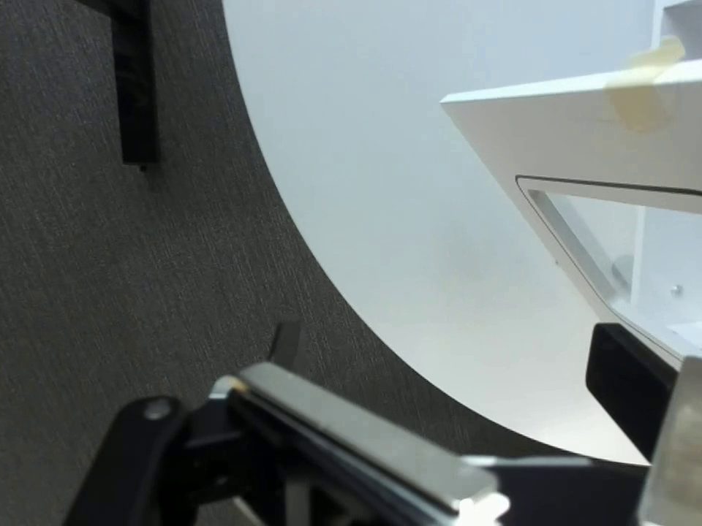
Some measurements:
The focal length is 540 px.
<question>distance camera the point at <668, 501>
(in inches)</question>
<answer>3.0 inches</answer>
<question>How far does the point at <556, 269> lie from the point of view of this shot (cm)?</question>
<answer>50.7 centimetres</answer>
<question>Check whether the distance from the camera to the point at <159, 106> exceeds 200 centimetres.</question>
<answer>No</answer>
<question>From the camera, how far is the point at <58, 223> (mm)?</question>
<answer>1224 millimetres</answer>
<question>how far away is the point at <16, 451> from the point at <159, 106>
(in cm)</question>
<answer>98.8 centimetres</answer>
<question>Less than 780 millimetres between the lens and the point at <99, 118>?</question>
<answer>No</answer>
